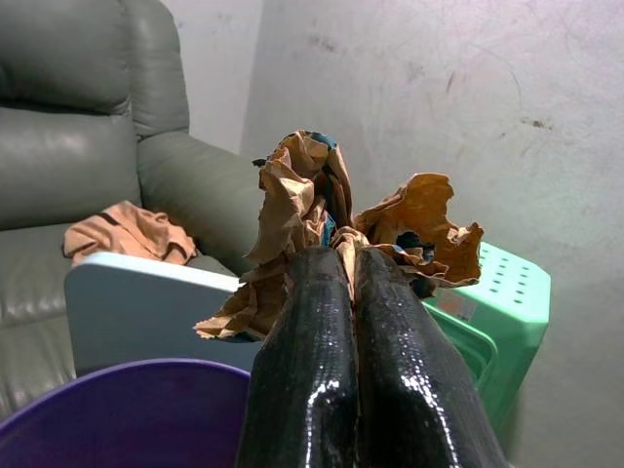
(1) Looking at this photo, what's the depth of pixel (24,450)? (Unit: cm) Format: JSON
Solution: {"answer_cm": 30.4}
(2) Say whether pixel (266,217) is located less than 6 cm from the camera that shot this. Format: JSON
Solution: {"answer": false}
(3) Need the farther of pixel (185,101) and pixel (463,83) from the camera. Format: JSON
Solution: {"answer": "pixel (185,101)"}
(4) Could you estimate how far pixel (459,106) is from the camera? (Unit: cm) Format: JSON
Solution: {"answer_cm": 91.7}
